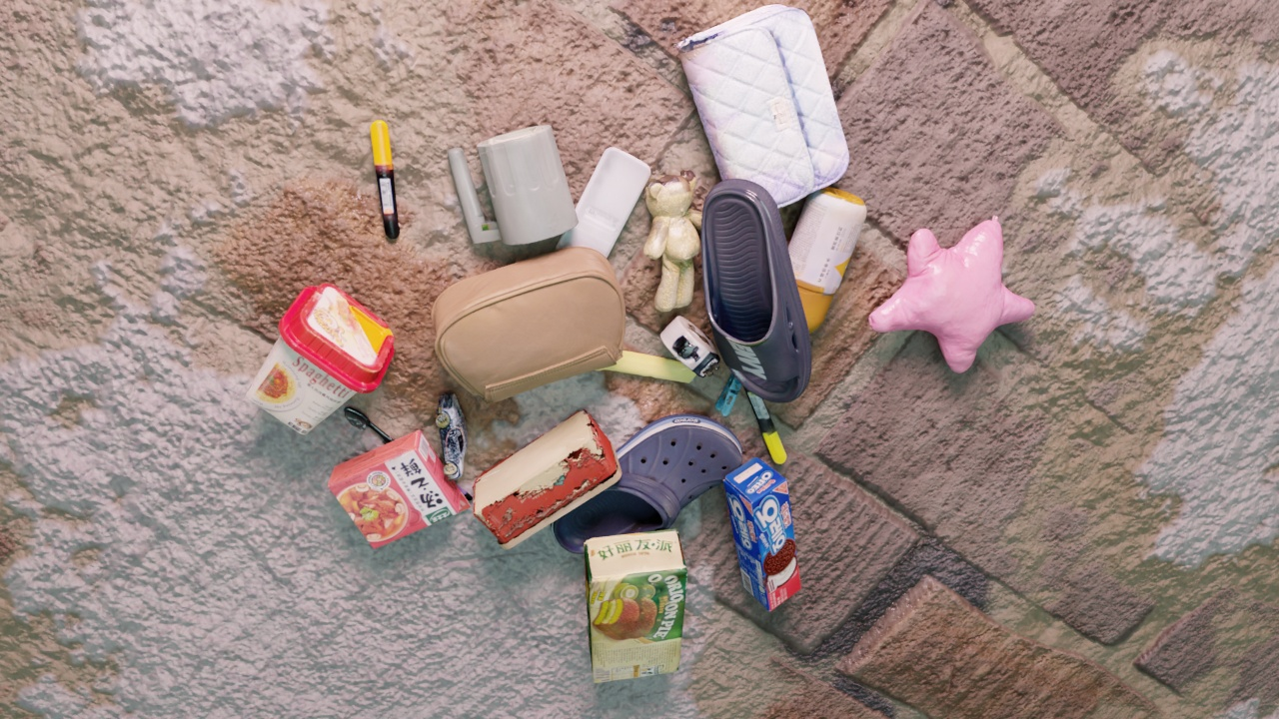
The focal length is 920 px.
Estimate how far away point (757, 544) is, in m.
1.093
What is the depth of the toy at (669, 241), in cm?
100.0
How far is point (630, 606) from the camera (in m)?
1.089
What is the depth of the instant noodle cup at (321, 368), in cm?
97.2
